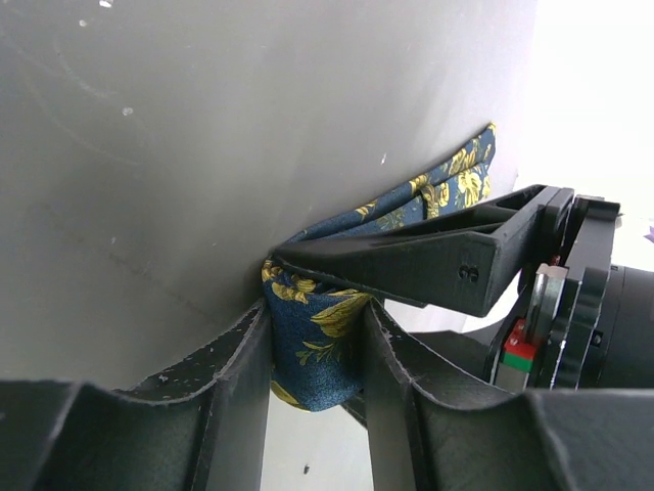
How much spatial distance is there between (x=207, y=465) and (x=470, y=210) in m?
0.133

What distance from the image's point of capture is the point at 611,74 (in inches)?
20.72

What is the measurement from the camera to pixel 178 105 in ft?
0.332

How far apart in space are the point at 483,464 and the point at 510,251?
83 mm

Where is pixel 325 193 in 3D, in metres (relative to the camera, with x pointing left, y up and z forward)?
(0.001, 0.024, 0.174)

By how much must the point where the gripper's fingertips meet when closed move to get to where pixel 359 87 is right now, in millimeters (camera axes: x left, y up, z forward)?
(-18, 91, 26)

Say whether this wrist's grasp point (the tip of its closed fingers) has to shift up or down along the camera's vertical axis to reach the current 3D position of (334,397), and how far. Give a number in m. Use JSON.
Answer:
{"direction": "down", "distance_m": 0.029}

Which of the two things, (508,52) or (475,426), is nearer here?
(475,426)

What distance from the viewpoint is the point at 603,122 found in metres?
0.592

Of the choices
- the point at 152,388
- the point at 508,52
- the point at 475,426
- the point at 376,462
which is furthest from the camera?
the point at 508,52

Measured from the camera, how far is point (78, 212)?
87 mm

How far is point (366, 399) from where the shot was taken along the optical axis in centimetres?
11.9

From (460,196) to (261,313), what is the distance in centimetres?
25.8

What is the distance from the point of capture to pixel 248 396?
90 mm

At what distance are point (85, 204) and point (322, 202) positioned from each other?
101 millimetres

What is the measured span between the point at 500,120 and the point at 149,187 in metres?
0.454

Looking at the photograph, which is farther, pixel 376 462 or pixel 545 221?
pixel 545 221

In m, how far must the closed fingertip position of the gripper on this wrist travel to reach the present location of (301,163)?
0.053

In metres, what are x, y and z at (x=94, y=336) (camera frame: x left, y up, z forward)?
(0.057, -0.021, 0.098)

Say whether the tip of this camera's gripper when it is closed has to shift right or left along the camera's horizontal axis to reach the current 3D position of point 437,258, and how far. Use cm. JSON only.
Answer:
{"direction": "right", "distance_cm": 3.5}

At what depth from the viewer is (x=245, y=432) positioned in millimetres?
86

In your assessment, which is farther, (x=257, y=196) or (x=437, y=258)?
(x=257, y=196)

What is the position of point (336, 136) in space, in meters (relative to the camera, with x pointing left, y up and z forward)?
(-0.004, 0.048, 0.170)

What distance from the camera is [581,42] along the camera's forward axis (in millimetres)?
509

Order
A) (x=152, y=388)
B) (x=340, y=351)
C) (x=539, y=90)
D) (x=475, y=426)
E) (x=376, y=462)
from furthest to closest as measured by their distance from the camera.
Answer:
(x=539, y=90) → (x=340, y=351) → (x=376, y=462) → (x=152, y=388) → (x=475, y=426)

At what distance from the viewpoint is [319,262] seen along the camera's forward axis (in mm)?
136

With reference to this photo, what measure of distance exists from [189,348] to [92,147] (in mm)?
68
